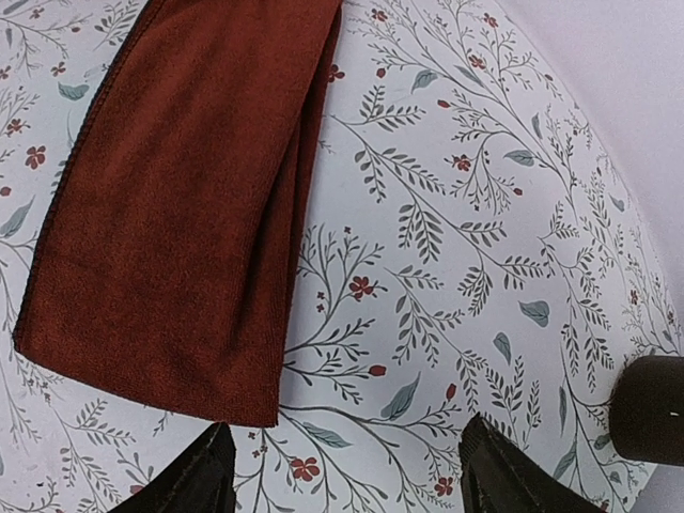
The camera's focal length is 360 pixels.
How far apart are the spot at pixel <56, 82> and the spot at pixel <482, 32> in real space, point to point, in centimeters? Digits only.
34.8
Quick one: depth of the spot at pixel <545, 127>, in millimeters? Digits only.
270
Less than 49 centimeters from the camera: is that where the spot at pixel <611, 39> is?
yep
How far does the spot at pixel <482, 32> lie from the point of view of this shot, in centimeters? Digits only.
27.6
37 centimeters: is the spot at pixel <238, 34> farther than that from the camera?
nope
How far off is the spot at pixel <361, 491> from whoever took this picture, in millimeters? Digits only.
178
